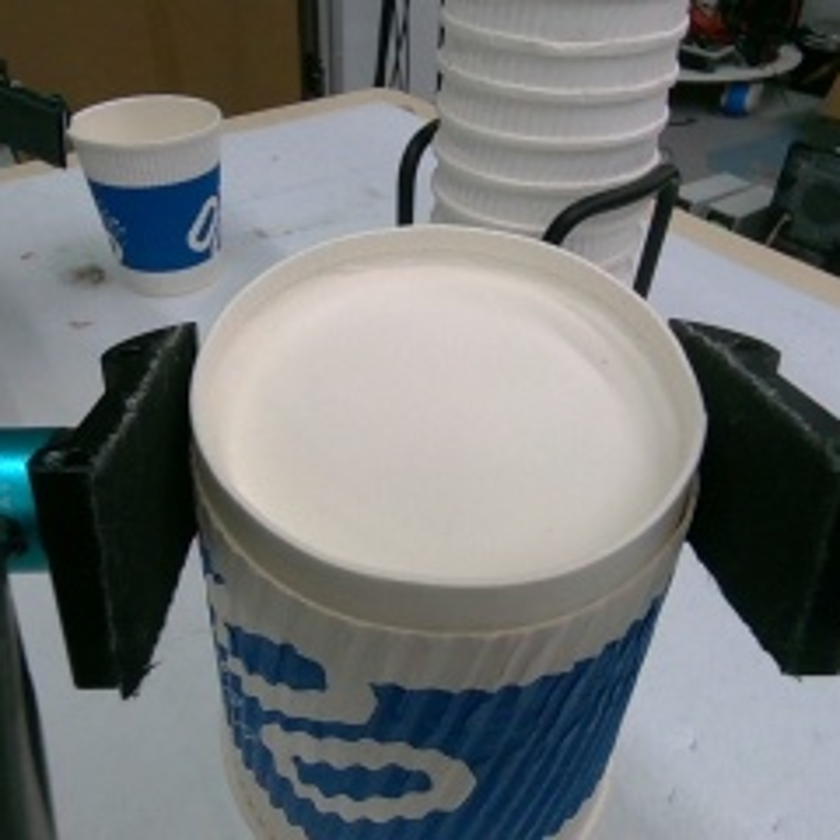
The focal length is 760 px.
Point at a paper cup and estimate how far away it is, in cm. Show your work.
Location: (449, 425)
Edges: (206, 534), (685, 527)
Apparent size = √((685 − 206)² + (534 − 527)²) = 479 px
Physical size ≈ 5.2 cm
Distance from the camera = focal length × physical size ÷ apparent size = 760 × 5.2 ÷ 479 = 8.3 cm
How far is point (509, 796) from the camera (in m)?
0.090
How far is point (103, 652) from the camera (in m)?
0.080
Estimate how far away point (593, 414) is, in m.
0.089
